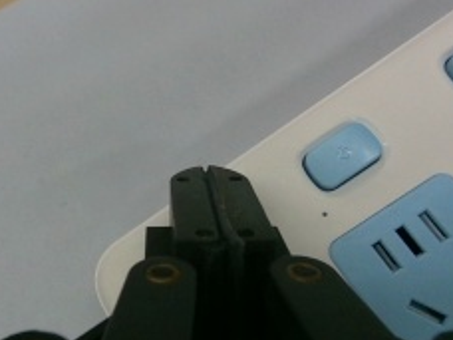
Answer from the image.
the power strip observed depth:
10 cm
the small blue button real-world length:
2 cm
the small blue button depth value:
11 cm
